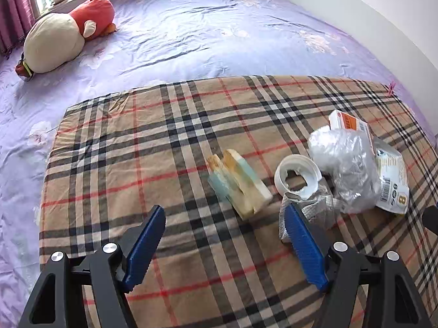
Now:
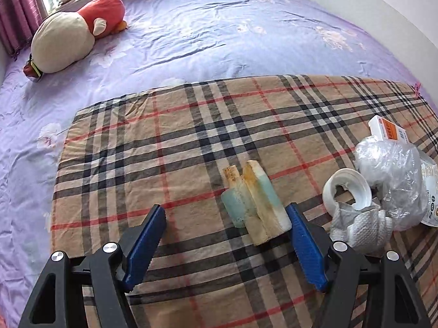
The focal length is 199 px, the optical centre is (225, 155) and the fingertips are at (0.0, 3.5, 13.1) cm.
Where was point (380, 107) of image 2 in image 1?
[344, 104]
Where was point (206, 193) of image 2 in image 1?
[170, 172]
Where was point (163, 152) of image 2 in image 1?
[138, 141]
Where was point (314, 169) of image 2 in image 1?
[268, 155]
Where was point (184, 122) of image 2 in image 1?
[157, 116]
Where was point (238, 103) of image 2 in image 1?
[205, 100]
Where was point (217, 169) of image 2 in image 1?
[181, 154]
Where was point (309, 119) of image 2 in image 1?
[268, 114]
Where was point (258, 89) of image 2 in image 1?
[223, 88]
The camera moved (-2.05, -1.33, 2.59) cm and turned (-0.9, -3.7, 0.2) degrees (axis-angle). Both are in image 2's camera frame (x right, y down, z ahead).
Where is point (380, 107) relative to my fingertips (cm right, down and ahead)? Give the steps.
Match in image 1: (344, 104)
Lens distortion: too large to triangulate
Depth by eye ~ 19.3 cm
Right of the camera ~ 19.9 cm
Down from the camera ~ -6.1 cm
Offset = (right, down, depth) - fingertips = (19.9, -6.1, 19.3) - (0.0, 3.5, 13.1) = (19.9, -9.6, 6.2) cm
If I closed now, would that point be between the fingertips? no
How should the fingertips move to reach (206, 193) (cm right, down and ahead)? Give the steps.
Match in image 1: (170, 172)
Lens distortion: small
Corrected for the turn = (170, 172) rotated by (0.9, 3.7, -0.2) degrees = (184, 169)
Parallax in y = 169 - 193 = -24 px
Pixels from centre = 169 - 155 = 14 px
Depth = (focal length * move down - pixels from centre * move ahead) / parallax = (199 * (-1.33) - 14 * 2.59) / (-24) = (-264.67 - 36.26) / (-24) = -300.93 / (-24) = 12.5 cm
Right of the camera = (x - centre x) * depth / focal length = (206 - 225) * 12.5 / 199 = -1.2 cm
Down from the camera = (y - centre y) * depth / focal length = (193 - 155) * 12.5 / 199 = 2.4 cm
Offset = (right, down, depth) - fingertips = (-1.2, 2.4, 12.5) - (0.0, 3.5, 13.1) = (-1.2, -1.1, -0.6) cm
If I closed now, would that point be between the fingertips? maybe
